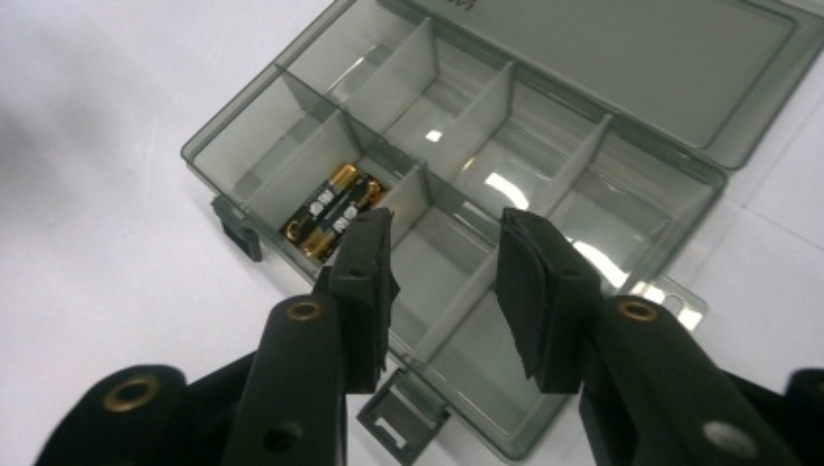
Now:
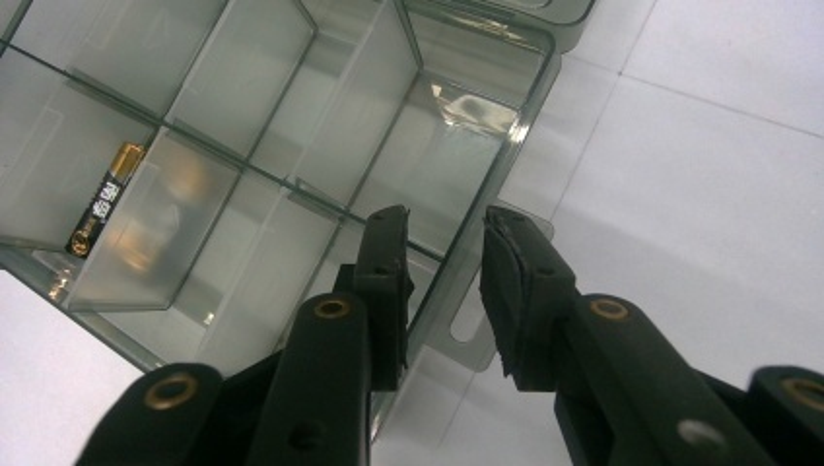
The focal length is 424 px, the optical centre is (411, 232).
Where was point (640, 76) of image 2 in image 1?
[761, 212]
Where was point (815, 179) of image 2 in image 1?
out of view
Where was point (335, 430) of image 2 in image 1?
on the gripper
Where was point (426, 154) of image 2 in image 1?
[583, 230]
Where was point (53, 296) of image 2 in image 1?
[304, 268]
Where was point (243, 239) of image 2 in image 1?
[420, 260]
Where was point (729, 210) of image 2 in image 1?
out of view
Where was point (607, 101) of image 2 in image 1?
[732, 225]
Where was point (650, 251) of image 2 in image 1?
[755, 345]
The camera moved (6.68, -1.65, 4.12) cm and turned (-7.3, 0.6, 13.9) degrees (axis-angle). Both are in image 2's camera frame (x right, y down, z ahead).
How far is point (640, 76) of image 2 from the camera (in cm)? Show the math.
Match in image 1: (761, 212)
Lens distortion: small
With the camera's turn undone = (761, 212) rotated by (7.3, -0.6, -13.9) degrees = (741, 73)
Disparity in x = 741 - 640 = 101 px
Pixels from centre = 741 - 411 = 330 px
Depth = (focal length · move right - pixels from centre · move ahead) / disparity = (424 · 6.68 - 330 · 4.12) / 101 = (2832.32 - 1359.6) / 101 = 1472.72 / 101 = 14.6 cm
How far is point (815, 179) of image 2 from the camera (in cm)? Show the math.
Match in image 1: out of view, so can't triangulate
Depth by eye ≈ 12.5 cm
